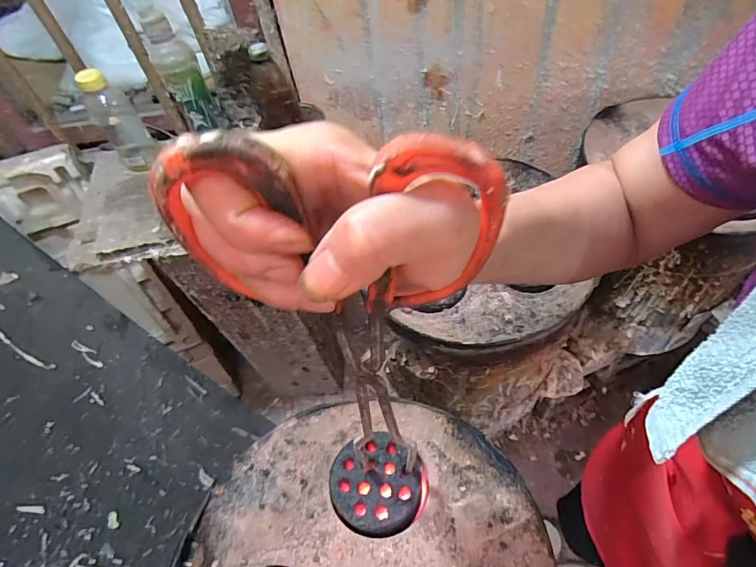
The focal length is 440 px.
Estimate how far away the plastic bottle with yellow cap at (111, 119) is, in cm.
76.6
